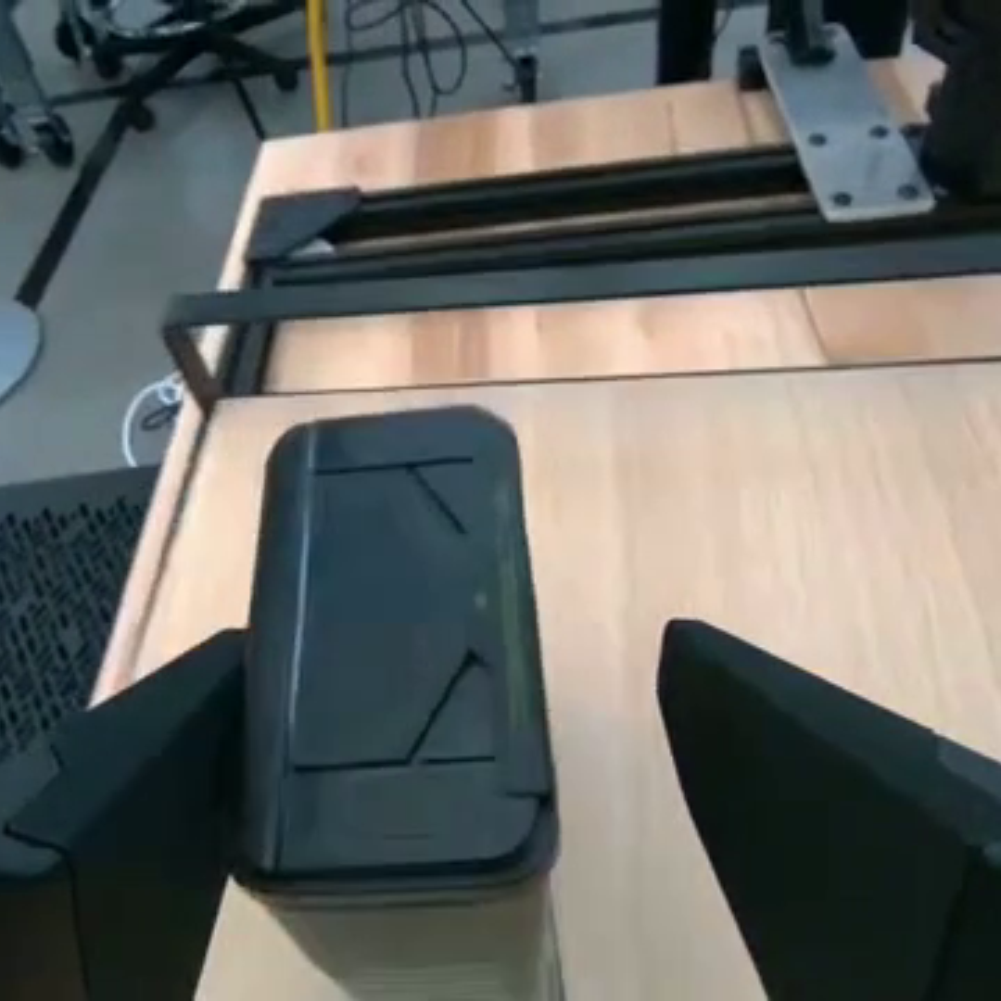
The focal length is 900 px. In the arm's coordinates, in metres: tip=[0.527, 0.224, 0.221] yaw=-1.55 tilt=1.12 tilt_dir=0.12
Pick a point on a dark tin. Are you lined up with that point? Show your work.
Dark tin: pixel (399, 654)
Where the gripper would land if lowered straight down: (474, 666)
Error right in the image ≈ -0.005 m
Error up in the image ≈ -0.012 m
Image right, in the arm's axes = (cos(yaw), sin(yaw)) = (cos(-1.55), sin(-1.55)) = (0.021, -1.000)
Image up, in the arm's axes = (-sin(yaw), cos(yaw)) = (1.000, 0.021)
Move = error right * image right + error up * image up = -0.005 * (0.021, -1.000) + (-0.012) * (1.000, 0.021) = (-0.012, 0.005) m
New position = tip + move = (0.527, 0.224) + (-0.012, 0.005) = (0.515, 0.229) m
Distance to move = sqrt((-0.012)^2 + 0.005^2) = 0.013 m
Lined up (within 0.02 m)? 0.013 < 0.02, so yes
